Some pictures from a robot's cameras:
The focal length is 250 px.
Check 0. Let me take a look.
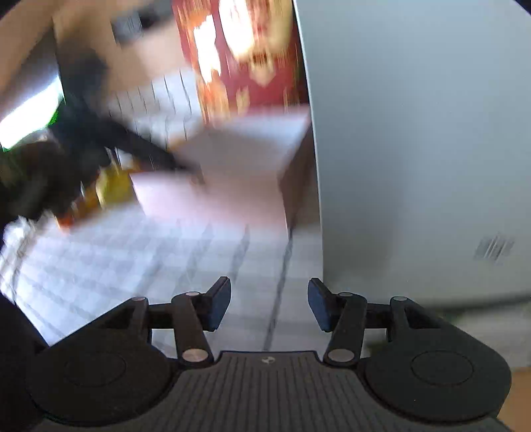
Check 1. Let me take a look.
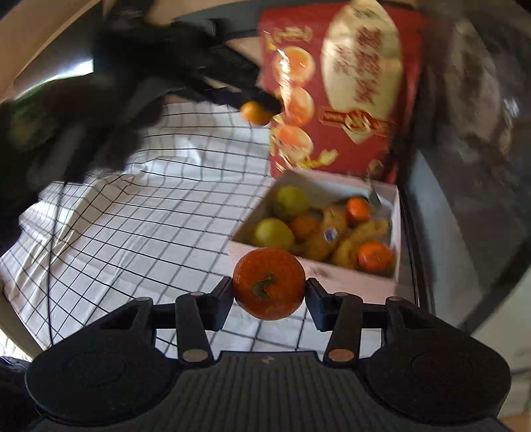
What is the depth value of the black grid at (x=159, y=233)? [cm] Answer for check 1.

roughly 40.9 cm

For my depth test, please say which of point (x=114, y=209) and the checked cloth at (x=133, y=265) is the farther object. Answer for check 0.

point (x=114, y=209)

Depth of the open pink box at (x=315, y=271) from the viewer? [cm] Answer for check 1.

roughly 25.8 cm

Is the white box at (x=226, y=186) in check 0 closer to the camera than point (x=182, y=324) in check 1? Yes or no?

no

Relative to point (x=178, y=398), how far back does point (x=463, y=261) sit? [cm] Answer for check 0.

roughly 6.1 cm

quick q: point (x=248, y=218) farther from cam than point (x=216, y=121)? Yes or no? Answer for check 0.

no

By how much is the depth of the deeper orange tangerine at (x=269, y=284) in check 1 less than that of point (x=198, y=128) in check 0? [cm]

26.4 cm

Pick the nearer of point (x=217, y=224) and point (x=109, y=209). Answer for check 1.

point (x=217, y=224)

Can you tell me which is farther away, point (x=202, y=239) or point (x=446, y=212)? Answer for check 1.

point (x=202, y=239)

